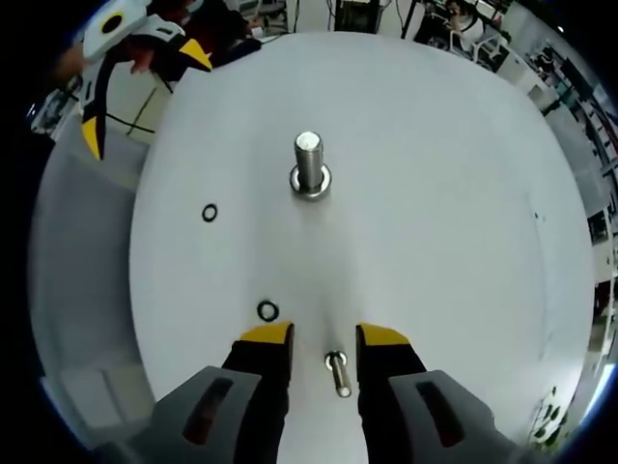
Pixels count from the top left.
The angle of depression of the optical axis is 75°.
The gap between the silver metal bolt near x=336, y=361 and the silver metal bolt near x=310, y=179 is 0.127 m.
